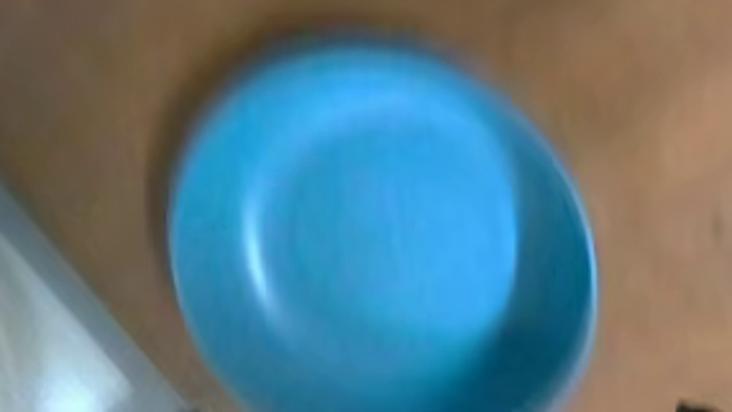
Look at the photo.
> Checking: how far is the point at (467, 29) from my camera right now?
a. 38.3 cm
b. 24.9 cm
a
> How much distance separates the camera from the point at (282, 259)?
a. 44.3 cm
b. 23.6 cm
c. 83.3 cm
a
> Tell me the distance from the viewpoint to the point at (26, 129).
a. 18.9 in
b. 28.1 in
a
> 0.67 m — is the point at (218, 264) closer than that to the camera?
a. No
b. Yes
b
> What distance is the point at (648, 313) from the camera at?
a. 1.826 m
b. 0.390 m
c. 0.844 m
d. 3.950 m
b
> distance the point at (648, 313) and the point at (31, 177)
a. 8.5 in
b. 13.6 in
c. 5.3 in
b
